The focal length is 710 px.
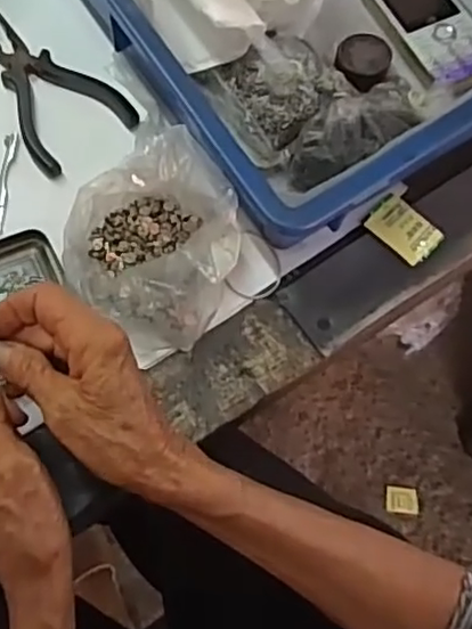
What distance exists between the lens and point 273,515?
35.6 cm

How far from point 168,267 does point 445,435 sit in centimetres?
84.2

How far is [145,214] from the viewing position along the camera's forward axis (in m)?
0.467

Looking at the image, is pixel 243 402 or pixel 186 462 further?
pixel 243 402

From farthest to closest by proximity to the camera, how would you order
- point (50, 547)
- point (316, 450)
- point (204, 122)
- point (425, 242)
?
point (316, 450) > point (425, 242) > point (204, 122) > point (50, 547)

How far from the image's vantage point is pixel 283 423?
114.6 centimetres

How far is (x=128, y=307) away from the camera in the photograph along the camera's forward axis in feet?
1.433

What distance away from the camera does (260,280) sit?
47.2cm

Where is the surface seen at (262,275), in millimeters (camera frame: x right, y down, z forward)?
(17, -27, 474)

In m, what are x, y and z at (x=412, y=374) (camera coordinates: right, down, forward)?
(0.285, 0.097, 1.212)

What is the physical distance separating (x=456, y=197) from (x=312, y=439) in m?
0.691

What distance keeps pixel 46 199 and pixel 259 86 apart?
166mm

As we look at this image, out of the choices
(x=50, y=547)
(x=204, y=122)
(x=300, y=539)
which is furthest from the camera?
(x=204, y=122)

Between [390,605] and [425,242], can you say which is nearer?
[390,605]

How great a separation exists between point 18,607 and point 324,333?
0.244 m

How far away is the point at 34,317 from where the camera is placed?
1.135 ft

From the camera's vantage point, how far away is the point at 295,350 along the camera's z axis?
45.9 centimetres

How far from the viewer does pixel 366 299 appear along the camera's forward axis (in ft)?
1.554

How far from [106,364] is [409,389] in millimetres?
942

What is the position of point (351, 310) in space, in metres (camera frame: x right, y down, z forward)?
(0.073, -0.003, 0.469)

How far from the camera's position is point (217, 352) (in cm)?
45.3

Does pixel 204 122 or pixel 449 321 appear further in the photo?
pixel 449 321

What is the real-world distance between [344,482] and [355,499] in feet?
0.094
